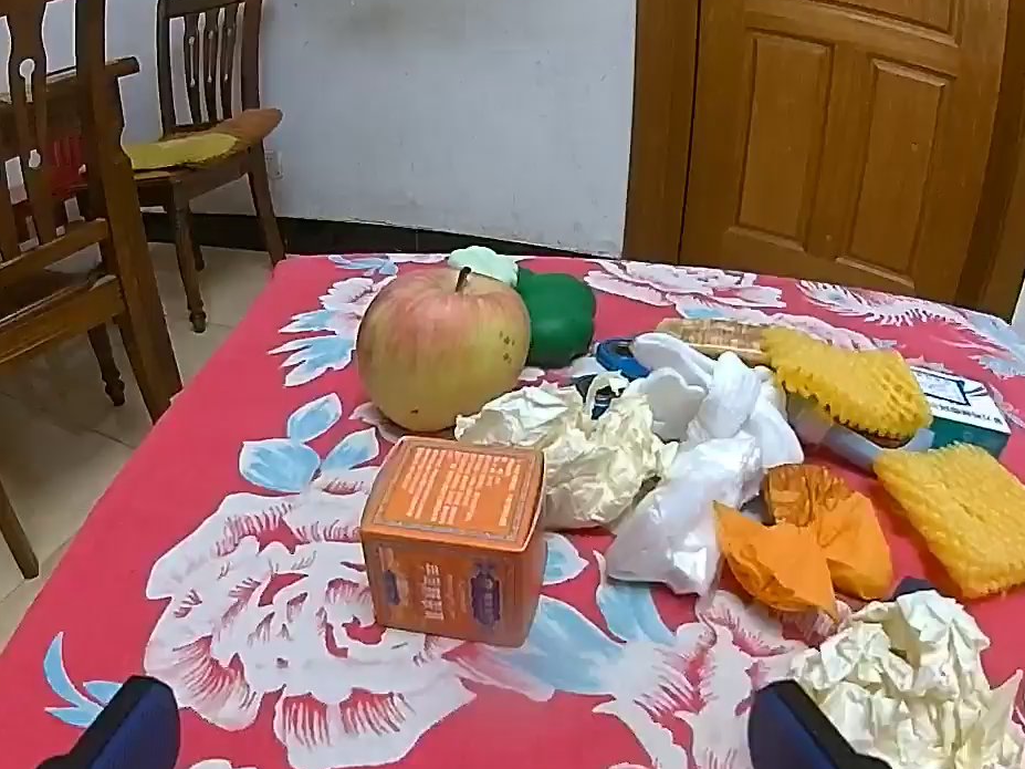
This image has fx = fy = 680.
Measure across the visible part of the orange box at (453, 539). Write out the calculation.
Physical span ≈ 5.8 cm
Edges: (442, 634), (464, 445)
Apparent span = √((464 − 442)² + (634 − 445)²) = 190 px
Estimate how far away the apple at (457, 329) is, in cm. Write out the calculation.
Physical span ≈ 7.3 cm
Edges: (366, 389), (515, 292)
Apparent span = √((515 − 366)² + (389 − 292)²) = 178 px
Depth = focal length × physical span ÷ apparent span = 680 × 7.3 ÷ 178 = 27.9 cm
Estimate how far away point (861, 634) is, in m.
0.152
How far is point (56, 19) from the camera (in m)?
1.690
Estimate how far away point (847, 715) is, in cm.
13.9
